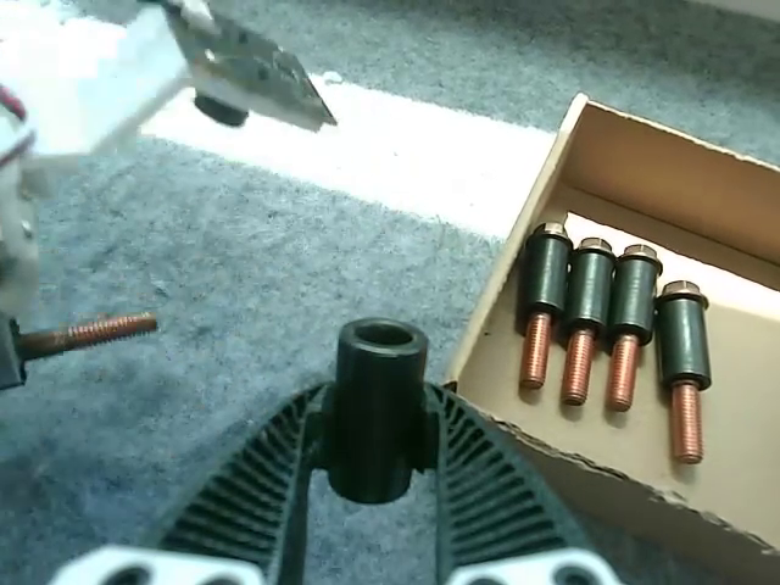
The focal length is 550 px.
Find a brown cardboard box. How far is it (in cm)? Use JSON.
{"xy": [634, 160], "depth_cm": 25.2}
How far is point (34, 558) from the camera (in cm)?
17.5
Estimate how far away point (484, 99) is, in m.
0.313
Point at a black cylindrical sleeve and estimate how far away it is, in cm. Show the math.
Position in the image: (379, 365)
Edge pixels: (367, 502), (381, 319)
Apparent size = √((381 − 367)² + (502 − 319)²) = 184 px
Physical size ≈ 4.0 cm
Depth = focal length × physical size ÷ apparent size = 550 × 4.0 ÷ 184 = 12.0 cm
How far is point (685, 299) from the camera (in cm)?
22.6
